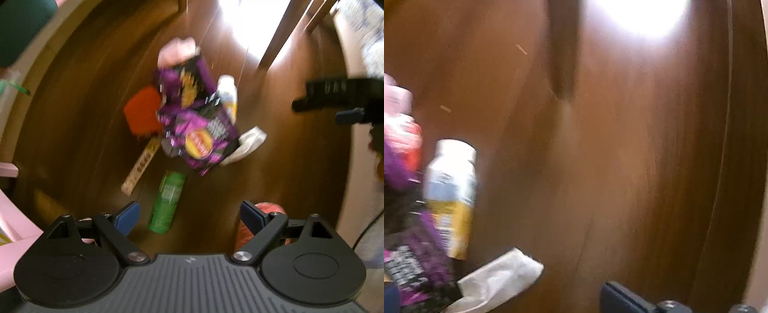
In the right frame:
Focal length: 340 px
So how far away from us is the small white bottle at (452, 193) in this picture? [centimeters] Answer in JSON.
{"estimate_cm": 35.2}
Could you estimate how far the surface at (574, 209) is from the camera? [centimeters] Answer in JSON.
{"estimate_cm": 41.3}
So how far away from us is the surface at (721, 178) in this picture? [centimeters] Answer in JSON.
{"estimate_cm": 43.4}
